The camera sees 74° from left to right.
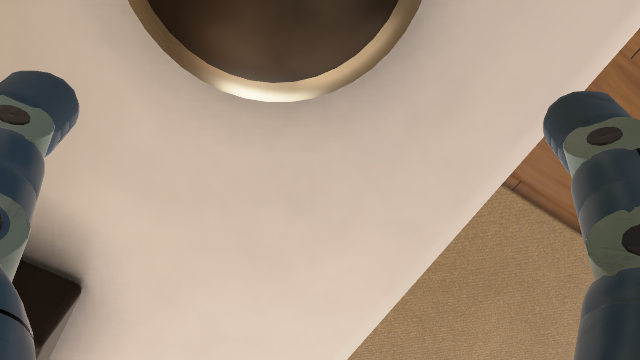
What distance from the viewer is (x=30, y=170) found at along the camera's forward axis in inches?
3.28

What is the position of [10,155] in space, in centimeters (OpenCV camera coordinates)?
(-5.9, -0.5, 8.1)

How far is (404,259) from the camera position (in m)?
0.255

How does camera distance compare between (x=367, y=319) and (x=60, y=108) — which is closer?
(x=60, y=108)

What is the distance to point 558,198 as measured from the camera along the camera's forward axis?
3.646 ft

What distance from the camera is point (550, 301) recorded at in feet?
4.044

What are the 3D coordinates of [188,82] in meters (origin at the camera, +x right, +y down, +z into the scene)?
(-0.064, -0.048, 0.207)

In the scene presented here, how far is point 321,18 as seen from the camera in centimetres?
14.0

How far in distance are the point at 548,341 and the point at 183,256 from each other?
1383mm

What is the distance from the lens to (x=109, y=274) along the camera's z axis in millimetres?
254

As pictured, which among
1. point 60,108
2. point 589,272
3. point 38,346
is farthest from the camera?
point 589,272

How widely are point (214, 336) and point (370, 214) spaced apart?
0.436ft

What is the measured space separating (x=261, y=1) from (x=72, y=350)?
26.4 centimetres

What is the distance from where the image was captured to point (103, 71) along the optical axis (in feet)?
0.670

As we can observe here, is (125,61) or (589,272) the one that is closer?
(125,61)

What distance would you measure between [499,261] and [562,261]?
177 mm

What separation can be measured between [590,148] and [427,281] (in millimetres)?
1162

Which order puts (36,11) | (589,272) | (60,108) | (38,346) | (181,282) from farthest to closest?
(589,272) > (181,282) > (38,346) > (36,11) > (60,108)

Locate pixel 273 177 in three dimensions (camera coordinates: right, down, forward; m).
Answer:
(-0.025, -0.001, 0.230)

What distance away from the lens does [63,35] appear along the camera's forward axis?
0.646 feet

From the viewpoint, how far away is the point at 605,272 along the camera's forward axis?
0.066 meters

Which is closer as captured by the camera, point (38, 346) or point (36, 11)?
point (36, 11)

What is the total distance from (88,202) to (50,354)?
11.2 cm
